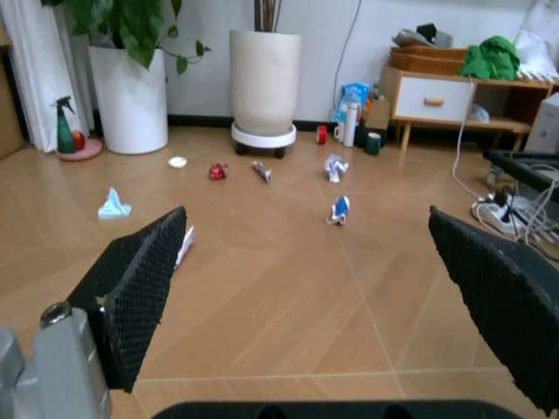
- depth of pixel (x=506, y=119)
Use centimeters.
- 196.5 cm
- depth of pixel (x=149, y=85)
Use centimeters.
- 148.6 cm
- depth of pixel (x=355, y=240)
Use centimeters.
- 106.0 cm
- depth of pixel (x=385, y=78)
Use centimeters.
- 191.0 cm
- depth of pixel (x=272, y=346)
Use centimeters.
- 68.9 cm
